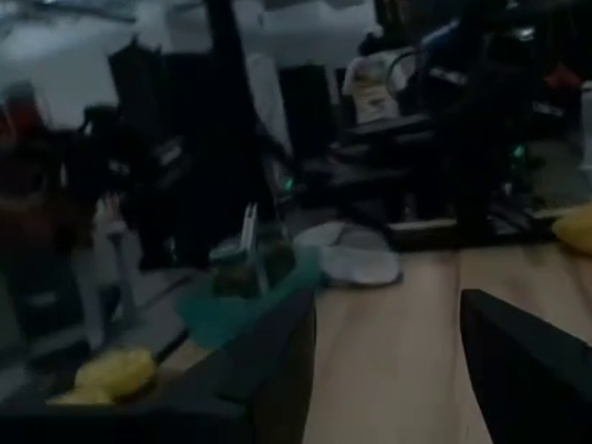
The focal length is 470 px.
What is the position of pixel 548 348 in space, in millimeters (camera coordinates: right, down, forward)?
(40, 20, 70)

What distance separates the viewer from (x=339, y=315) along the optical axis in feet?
1.918

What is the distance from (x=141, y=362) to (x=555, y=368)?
0.336m

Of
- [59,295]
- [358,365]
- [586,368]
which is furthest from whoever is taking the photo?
[59,295]

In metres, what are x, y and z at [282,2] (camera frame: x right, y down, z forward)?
(-0.134, -2.448, 5.279)

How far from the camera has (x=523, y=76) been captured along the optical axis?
49.3 centimetres

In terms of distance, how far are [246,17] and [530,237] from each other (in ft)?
17.314

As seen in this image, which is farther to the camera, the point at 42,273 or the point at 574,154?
the point at 574,154

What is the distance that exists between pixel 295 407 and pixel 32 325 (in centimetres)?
167.8

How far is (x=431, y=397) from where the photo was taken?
1.287 feet

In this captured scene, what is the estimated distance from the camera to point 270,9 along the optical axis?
208.72 inches

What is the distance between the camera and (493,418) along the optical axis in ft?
0.273

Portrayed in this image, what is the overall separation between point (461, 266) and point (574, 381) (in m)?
0.637

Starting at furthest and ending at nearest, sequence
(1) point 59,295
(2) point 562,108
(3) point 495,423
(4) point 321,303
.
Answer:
(1) point 59,295 → (4) point 321,303 → (2) point 562,108 → (3) point 495,423

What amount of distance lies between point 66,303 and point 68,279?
76mm

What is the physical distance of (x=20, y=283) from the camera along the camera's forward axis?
5.058ft

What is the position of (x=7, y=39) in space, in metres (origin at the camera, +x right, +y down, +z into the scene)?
(-2.245, -1.435, 3.956)

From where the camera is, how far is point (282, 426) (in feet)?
0.253

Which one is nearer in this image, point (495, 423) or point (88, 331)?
point (495, 423)

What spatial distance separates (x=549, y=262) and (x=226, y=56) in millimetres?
596

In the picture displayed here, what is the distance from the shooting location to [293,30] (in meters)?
5.341

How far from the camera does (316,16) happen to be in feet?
17.336

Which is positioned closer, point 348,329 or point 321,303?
point 348,329
